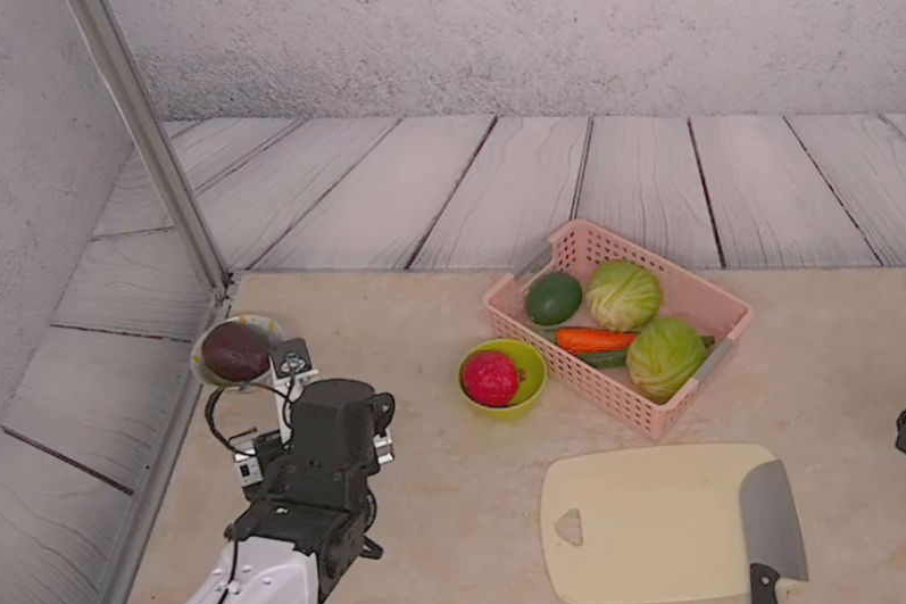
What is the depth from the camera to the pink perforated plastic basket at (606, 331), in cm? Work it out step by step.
Edge pixels: (565, 409), (647, 253)
Real size ≈ 24.3 cm
Size in the image = √((647 - 565)² + (409 - 253)²) = 176 px
Focal length ≈ 860 px
Depth = focal length × real size / size in the image = 860 × 24.3 / 176 = 118.7 cm
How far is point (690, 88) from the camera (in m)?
1.051
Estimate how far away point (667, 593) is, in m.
0.920
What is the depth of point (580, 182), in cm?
115.6
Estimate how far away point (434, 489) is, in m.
1.014
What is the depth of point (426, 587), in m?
0.933
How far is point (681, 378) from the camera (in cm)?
103.6
